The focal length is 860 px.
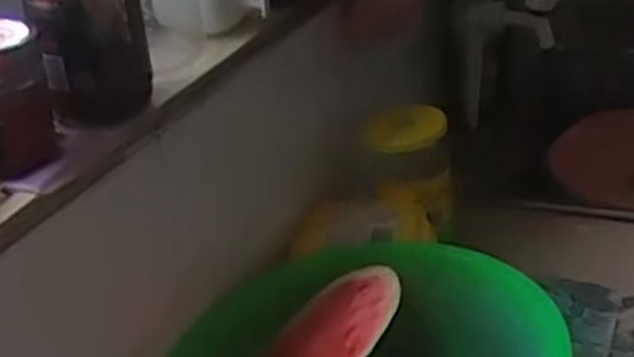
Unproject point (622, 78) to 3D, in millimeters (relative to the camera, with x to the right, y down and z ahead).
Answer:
(479, -157, 1305)

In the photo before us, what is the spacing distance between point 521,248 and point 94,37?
20.81 inches

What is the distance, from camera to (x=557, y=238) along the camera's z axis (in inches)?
36.60

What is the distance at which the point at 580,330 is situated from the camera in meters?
0.772

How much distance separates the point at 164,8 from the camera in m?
0.732

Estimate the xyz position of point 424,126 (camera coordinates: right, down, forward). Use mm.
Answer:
(105, -50, 833)

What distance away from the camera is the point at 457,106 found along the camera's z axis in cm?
125.9

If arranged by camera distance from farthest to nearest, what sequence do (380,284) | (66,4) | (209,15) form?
(209,15) > (380,284) > (66,4)

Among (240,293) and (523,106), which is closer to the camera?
(240,293)

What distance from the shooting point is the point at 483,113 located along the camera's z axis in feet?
4.217

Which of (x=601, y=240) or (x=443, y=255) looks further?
(x=601, y=240)

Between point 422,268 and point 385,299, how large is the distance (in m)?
0.114

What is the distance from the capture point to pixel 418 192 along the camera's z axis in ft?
2.744

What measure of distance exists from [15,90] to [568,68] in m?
0.926

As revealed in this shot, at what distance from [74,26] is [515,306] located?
1.267 ft

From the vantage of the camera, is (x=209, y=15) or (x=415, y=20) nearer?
(x=209, y=15)

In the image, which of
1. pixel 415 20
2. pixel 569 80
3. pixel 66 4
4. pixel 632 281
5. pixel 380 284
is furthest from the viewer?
pixel 569 80

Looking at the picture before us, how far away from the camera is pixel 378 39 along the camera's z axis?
1027mm

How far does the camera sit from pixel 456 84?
1.212 meters

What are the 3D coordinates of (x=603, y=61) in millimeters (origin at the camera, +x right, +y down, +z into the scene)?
(458, -186, 1332)

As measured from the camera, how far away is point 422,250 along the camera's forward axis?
0.733 meters

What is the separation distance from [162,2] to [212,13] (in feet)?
0.154

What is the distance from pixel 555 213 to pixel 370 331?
42.2cm
